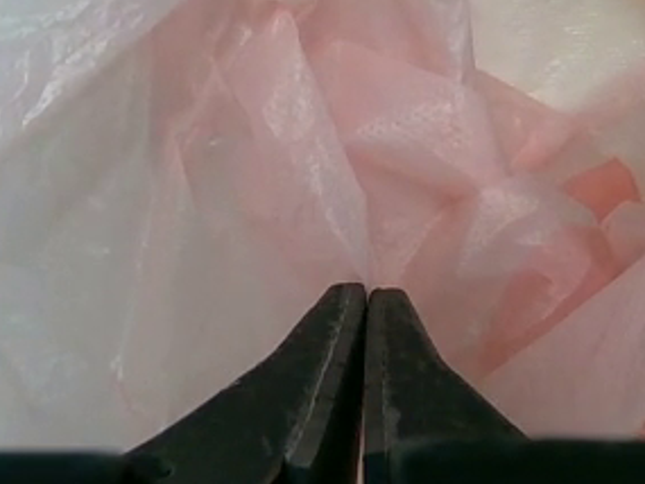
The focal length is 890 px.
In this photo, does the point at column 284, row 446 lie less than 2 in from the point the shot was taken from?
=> No.
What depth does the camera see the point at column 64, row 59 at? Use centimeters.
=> Its depth is about 12.7 cm.
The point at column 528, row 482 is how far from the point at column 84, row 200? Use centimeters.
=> It's about 13.3 cm.
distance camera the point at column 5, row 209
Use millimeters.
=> I'd say 149 mm.
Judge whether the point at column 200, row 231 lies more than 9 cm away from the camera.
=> Yes.
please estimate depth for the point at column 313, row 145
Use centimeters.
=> Close to 15.0 cm.
